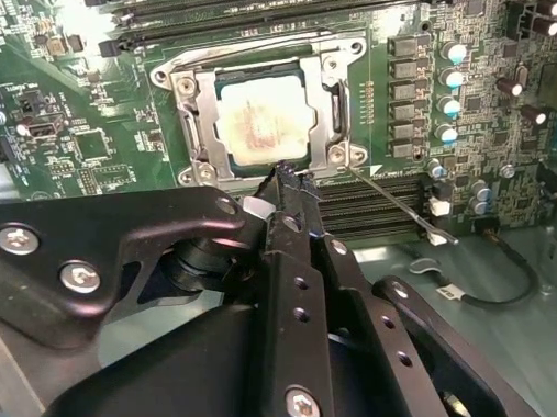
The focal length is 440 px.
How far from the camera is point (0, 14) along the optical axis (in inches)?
7.50

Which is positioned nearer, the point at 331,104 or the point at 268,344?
the point at 268,344

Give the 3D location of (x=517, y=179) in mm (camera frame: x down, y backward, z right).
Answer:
(-16, -250, 134)

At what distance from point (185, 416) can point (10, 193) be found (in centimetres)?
24.7

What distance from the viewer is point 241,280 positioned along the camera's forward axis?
0.111 metres

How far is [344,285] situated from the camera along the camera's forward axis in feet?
0.349

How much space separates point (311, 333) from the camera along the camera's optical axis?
0.258ft

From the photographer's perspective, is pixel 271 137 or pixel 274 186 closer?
pixel 274 186

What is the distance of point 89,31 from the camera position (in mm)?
196

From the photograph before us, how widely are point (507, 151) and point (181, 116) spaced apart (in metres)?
0.173

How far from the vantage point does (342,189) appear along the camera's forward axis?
0.244m

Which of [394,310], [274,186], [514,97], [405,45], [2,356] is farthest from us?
[514,97]

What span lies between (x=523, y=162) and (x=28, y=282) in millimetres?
252

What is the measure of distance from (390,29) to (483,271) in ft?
0.453

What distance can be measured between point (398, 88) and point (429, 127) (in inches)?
1.22

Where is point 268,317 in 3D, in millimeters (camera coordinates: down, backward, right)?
(20, -79, -2)

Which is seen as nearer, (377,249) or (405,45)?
(405,45)

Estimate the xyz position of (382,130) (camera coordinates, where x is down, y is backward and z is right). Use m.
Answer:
(-0.041, -0.229, 0.054)

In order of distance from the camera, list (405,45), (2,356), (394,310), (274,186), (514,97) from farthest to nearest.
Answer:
1. (514,97)
2. (405,45)
3. (274,186)
4. (394,310)
5. (2,356)

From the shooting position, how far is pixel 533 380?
0.613ft

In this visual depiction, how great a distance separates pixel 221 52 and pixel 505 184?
173mm

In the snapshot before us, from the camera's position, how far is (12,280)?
62 millimetres

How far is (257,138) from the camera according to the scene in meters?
0.220
